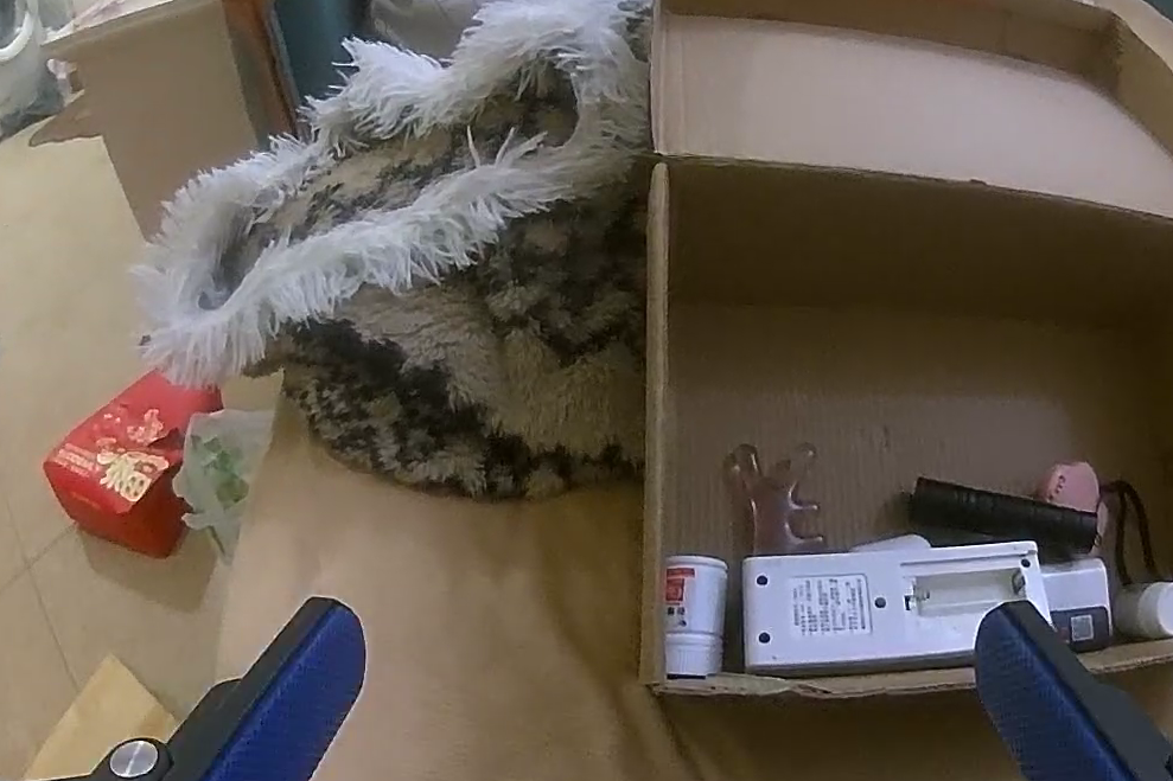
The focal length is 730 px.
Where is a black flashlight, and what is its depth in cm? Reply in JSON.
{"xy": [1005, 511], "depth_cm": 28.5}
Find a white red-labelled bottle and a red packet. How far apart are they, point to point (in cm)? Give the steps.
White red-labelled bottle: at (693, 612), depth ≈ 26.7 cm
Red packet: at (127, 461), depth ≈ 72.5 cm
Gap across the image ≈ 68.3 cm
Depth gap = 72.5 - 26.7 = 45.8 cm
Total distance = √(gap across the image² + depth gap²) = √(68.3² + 45.8²) = 82.2 cm
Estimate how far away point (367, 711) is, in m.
0.251
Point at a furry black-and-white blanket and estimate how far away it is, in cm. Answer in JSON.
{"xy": [418, 283], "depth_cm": 30.0}
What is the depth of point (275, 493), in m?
0.317
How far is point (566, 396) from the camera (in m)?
0.309
